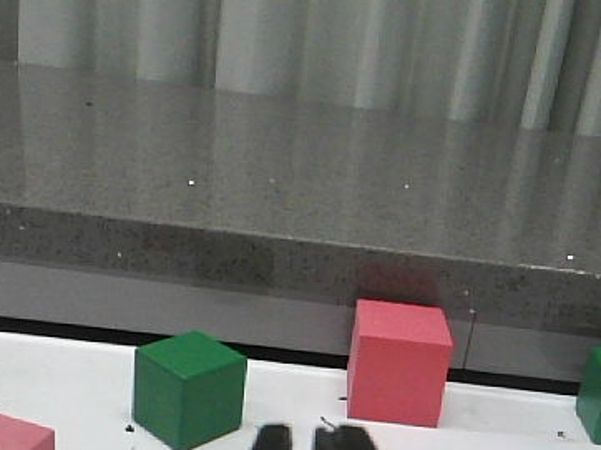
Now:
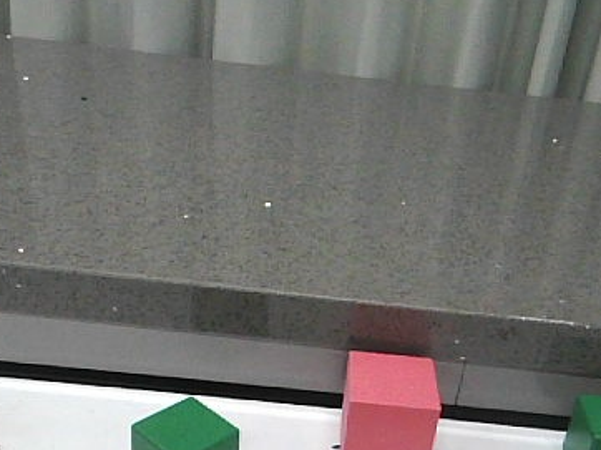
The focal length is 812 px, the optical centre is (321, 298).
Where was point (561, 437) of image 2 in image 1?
[573, 400]
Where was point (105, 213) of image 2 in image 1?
[110, 177]
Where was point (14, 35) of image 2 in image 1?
[21, 62]
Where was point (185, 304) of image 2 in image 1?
[190, 250]
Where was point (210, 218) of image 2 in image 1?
[215, 186]
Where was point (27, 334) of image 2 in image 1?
[26, 285]
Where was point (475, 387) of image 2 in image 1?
[483, 350]
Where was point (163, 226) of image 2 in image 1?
[168, 189]
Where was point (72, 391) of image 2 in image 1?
[69, 344]
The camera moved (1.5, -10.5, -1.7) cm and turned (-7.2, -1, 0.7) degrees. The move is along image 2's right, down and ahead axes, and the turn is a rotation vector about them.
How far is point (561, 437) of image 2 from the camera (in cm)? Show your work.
Match in image 1: (573, 400)
Lens distortion: small
Corrected for the turn = (573, 400) rotated by (7.2, 1, -0.7) degrees = (587, 295)
Shift in y = 295 - 437 = -142 px
Pixels from centre = 295 - 298 = -3 px
Depth = (focal length × move down - pixels from centre × move ahead) / shift = (812 × (-10.5) - (-3) × (-1.7)) / (-142) = (-8526 - 5.1) / (-142) = -8531.1 / (-142) = 60.1 cm
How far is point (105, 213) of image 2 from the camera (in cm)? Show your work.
Match in image 1: (110, 177)
Lens distortion: small
Corrected for the turn = (110, 177) rotated by (7.2, 1, -0.7) degrees = (117, 74)
Shift in y = 74 - 213 = -139 px
Pixels from centre = 74 - 298 = -224 px
Depth = (focal length × move down - pixels from centre × move ahead) / shift = (812 × (-10.5) - (-224) × (-1.7)) / (-139) = (-8526 - 380.8) / (-139) = -8906.8 / (-139) = 64.1 cm
